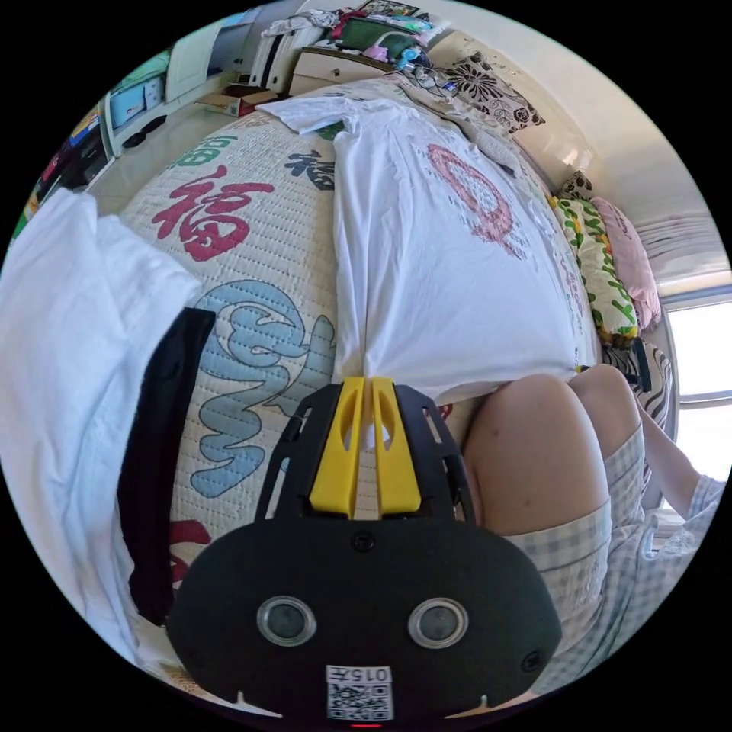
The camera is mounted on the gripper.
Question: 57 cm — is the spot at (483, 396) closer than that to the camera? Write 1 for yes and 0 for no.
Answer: 1

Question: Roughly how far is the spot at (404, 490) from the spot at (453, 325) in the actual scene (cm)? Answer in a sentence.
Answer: The real-world distance between the spot at (404, 490) and the spot at (453, 325) is approximately 19.1 cm.

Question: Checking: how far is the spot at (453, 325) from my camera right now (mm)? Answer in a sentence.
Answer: From the viewpoint of this photo, the spot at (453, 325) is 214 mm away.

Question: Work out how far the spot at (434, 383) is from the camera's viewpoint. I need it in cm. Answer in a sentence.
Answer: The depth of the spot at (434, 383) is 19.9 cm.

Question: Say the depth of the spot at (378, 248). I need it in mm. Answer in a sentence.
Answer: The spot at (378, 248) lies at roughly 181 mm from the camera.

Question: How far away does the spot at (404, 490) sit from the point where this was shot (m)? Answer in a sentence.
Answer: Measured from the camera, the spot at (404, 490) is 0.063 m away.

